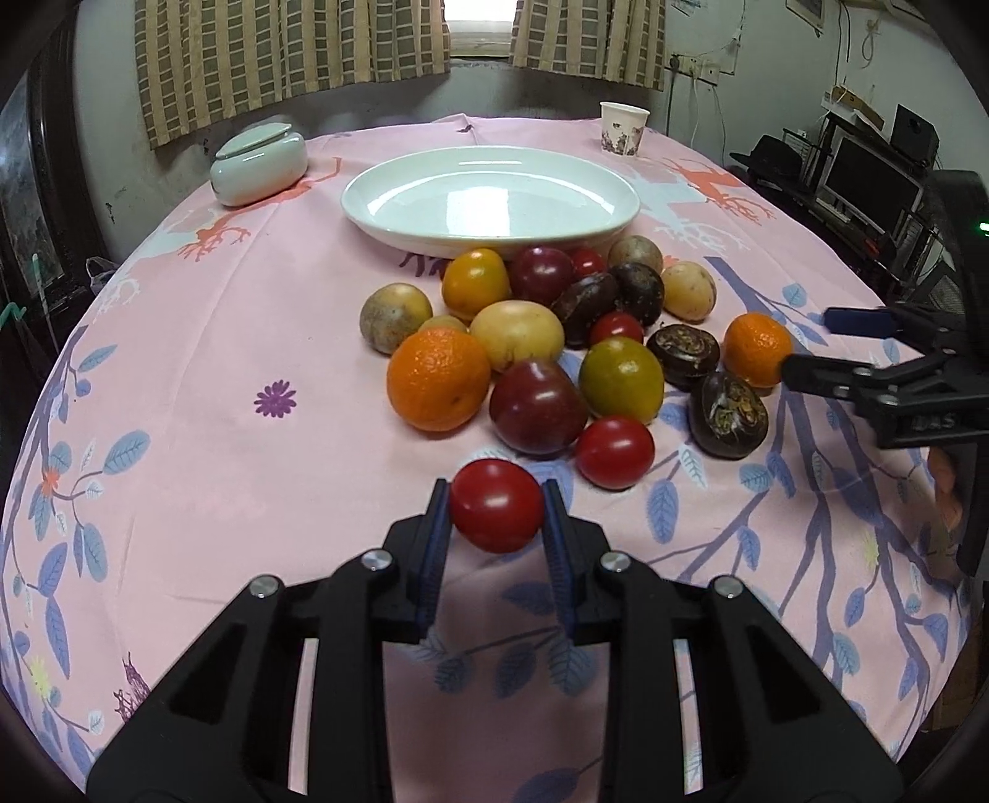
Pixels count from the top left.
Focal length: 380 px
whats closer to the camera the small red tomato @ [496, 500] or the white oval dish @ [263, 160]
Pretty sure it's the small red tomato.
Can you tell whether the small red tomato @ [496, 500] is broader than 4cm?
No
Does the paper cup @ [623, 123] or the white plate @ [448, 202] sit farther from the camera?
The paper cup, it's more distant.
